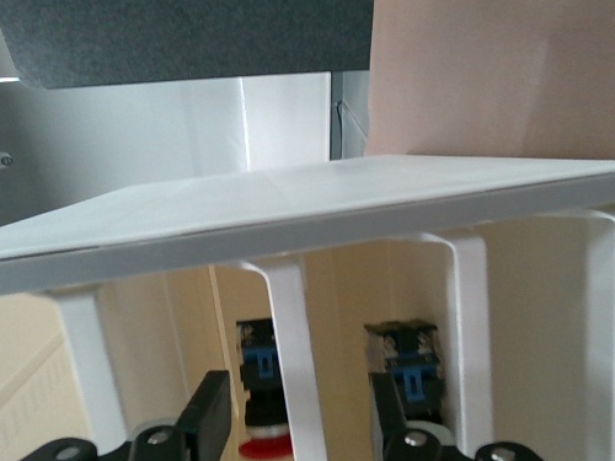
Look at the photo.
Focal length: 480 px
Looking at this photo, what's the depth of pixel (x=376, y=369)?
Its depth is about 0.232 m.
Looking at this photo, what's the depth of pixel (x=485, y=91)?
Its depth is about 0.328 m.
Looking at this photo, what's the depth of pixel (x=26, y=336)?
Its depth is about 0.232 m.
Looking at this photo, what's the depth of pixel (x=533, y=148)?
Its depth is about 0.279 m.
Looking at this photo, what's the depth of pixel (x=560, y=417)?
Its depth is about 0.237 m.
